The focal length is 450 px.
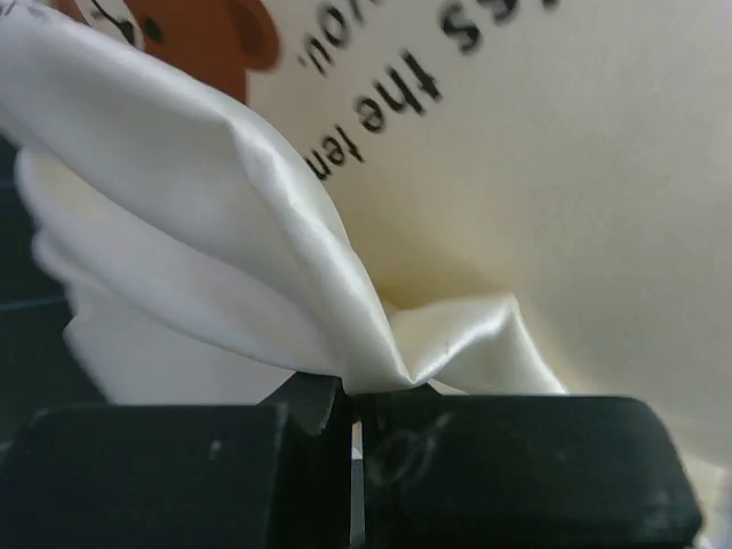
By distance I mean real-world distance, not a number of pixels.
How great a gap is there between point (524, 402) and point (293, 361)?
80 millimetres

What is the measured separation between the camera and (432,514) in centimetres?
2.9

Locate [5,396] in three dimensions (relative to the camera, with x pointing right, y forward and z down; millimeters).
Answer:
(-287, 352, 94)

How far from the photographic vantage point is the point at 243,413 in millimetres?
33

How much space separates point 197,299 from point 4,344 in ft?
1.149

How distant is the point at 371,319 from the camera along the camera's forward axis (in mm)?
96

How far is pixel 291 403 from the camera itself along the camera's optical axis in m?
0.079

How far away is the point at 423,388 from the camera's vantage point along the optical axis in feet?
0.287

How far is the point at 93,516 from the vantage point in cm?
2.8

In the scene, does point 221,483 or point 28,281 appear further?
point 28,281

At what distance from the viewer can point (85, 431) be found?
3.2 cm

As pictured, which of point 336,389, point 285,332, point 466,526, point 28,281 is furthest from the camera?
point 28,281

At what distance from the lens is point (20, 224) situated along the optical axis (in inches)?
15.30

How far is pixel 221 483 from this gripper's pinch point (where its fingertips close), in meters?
0.120

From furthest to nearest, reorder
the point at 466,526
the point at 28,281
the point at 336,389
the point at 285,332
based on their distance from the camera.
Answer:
the point at 28,281, the point at 285,332, the point at 336,389, the point at 466,526

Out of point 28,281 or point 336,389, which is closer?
point 336,389

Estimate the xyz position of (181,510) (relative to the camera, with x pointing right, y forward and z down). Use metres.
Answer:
(-0.012, 0.029, 0.015)

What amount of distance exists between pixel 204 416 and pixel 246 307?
0.083 metres

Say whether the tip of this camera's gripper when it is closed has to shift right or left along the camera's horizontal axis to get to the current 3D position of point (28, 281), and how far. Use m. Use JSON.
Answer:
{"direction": "left", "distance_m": 0.287}

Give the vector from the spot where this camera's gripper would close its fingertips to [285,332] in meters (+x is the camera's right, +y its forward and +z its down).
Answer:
(-0.016, -0.040, -0.005)

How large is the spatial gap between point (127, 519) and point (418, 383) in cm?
6.9

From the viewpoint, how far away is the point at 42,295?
38.3 centimetres

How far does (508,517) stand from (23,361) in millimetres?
447

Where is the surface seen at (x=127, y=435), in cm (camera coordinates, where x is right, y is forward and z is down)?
(-1.7, 3.2, 1.1)

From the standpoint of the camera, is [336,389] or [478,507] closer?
[478,507]
